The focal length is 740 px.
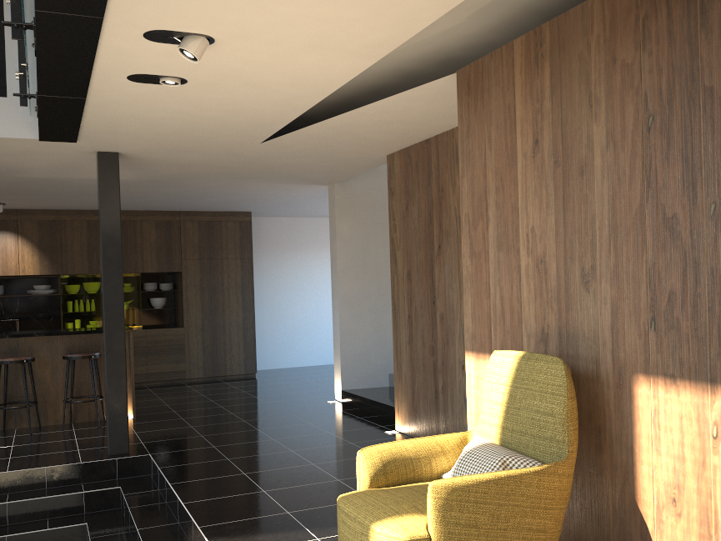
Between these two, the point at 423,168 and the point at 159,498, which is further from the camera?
the point at 423,168

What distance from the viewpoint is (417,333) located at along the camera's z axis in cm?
671

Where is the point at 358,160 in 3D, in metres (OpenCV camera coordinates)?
(-0.02, -1.11, 7.48)

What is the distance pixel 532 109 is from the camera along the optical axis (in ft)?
12.2

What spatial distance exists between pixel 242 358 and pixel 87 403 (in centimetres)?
380

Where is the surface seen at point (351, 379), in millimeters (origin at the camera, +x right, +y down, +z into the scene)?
(-112, 1350, 9103)

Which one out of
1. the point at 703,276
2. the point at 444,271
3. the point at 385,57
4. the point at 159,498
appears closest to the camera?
the point at 703,276

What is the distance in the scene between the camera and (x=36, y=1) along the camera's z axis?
318 cm

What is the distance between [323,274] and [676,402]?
10827 mm

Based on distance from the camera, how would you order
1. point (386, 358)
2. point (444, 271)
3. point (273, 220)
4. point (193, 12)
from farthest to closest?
point (273, 220)
point (386, 358)
point (444, 271)
point (193, 12)

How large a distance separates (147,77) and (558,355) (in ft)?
9.24

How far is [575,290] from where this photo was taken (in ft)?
11.3

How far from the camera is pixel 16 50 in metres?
5.99

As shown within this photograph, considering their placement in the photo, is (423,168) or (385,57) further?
(423,168)

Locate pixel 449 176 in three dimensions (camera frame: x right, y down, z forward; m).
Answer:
(0.74, -0.78, 6.12)

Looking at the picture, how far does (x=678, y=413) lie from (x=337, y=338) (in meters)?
6.44

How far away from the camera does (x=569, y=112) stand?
3466 mm

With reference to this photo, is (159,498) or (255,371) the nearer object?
(159,498)

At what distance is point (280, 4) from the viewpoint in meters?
3.32

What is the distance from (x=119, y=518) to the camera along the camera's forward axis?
5.91m

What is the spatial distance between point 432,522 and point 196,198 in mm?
8073

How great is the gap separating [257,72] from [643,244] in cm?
244

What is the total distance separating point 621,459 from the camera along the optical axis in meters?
3.18
